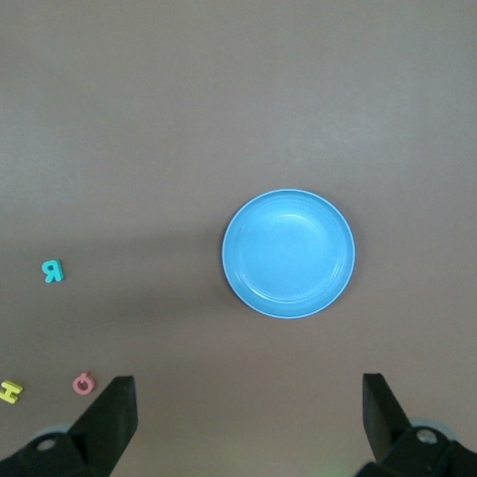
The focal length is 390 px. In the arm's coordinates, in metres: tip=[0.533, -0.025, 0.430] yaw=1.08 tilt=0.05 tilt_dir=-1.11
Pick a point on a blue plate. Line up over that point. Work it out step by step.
Blue plate: at (287, 245)
Going straight down, the gripper lands at: (274, 234)
Error right in the picture ≈ 0.021 m
Error up in the picture ≈ -0.017 m
Picture right, in the arm's axes = (cos(yaw), sin(yaw)) = (cos(1.08), sin(1.08)) = (0.471, 0.882)
Picture up, in the arm's axes = (-sin(yaw), cos(yaw)) = (-0.882, 0.471)
Move = error right × picture right + error up × picture up = 0.021 × (0.471, 0.882) + (-0.017) × (-0.882, 0.471) = (0.025, 0.011) m
Target = tip + move = (0.533, -0.025) + (0.025, 0.011) = (0.558, -0.014) m
Length of the move = √(0.025² + 0.011²) = 0.027 m
Lined up before the move (within 0.02 m)? 0.027 ≥ 0.02, so no
